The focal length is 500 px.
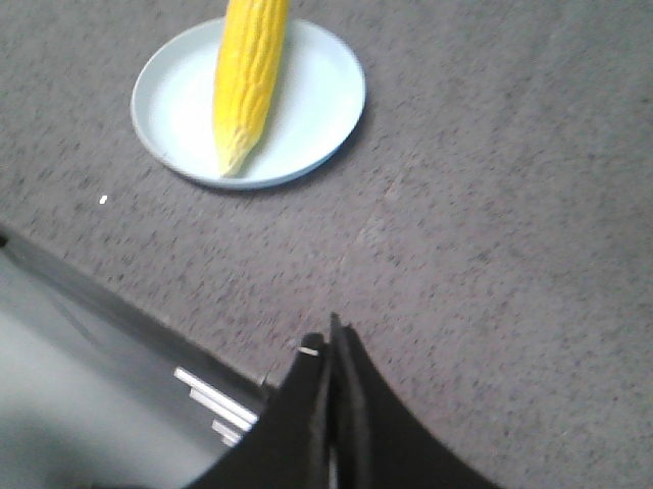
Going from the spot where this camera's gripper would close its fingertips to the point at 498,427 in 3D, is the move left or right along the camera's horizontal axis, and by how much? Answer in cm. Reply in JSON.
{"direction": "right", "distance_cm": 9.7}

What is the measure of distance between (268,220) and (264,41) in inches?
5.69

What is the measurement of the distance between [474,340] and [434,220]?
92 millimetres

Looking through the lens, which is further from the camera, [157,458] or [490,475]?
[157,458]

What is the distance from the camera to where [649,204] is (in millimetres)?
374

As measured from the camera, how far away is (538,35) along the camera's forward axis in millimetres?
476

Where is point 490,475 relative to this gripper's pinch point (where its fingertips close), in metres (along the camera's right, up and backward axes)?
(0.088, -0.101, -0.160)

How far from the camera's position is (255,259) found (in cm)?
34.7

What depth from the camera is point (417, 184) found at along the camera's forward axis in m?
0.383

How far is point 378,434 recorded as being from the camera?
0.240ft

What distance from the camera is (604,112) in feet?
1.389

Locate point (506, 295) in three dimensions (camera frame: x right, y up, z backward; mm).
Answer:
(121, -42, -334)

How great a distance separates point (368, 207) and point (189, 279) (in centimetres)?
13.8

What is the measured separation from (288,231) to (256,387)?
0.108m

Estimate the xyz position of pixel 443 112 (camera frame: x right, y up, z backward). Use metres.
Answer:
(0.101, 0.101, -0.423)

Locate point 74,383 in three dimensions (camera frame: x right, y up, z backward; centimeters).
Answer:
(-57.5, -35.0, -117.3)

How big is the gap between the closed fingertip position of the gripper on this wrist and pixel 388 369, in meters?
0.201

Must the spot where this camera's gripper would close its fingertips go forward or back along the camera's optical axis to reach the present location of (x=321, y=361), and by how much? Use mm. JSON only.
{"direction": "back", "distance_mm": 20}

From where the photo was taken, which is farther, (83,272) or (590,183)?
(590,183)

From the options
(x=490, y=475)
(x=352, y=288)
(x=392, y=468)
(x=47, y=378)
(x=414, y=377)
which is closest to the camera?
(x=392, y=468)

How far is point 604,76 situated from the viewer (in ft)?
1.462

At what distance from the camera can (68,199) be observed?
14.66 inches

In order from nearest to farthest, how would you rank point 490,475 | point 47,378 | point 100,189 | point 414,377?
point 490,475 → point 414,377 → point 100,189 → point 47,378

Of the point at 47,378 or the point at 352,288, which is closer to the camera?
the point at 352,288

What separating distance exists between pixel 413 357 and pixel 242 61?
9.80 inches

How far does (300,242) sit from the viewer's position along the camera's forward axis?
1.163ft

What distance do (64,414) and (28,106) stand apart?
0.942 metres
